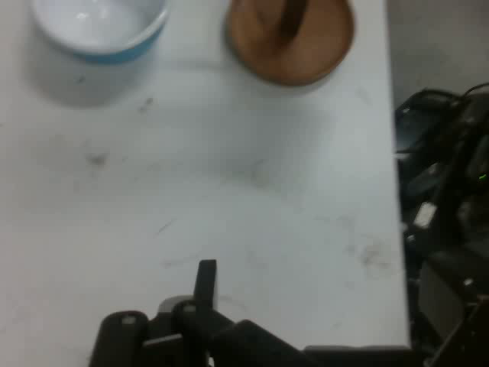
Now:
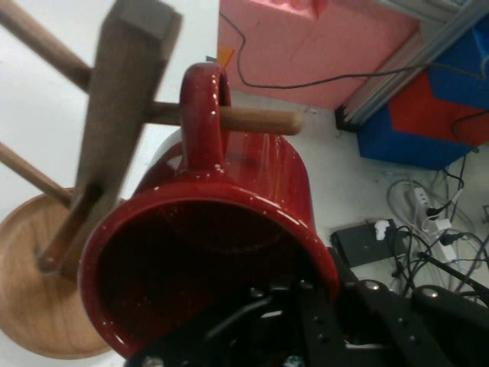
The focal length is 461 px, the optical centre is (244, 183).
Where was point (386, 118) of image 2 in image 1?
out of view
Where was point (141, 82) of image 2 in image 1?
out of view
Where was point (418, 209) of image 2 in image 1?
out of view
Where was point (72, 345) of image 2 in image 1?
[294, 76]
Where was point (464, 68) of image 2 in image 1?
out of view
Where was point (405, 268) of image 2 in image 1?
out of view
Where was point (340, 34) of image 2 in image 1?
out of view
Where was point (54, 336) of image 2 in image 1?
[281, 70]
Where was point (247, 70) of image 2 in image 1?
out of view
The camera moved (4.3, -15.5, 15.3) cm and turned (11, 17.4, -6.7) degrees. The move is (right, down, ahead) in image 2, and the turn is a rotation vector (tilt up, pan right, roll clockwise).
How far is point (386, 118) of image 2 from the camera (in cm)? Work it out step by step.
Same point in image 1: out of view, so can't triangulate
Depth by eye ≈ 131.5 cm
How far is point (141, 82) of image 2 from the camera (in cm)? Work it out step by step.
Same point in image 1: out of view, so can't triangulate
Depth by eye ≈ 15.8 cm
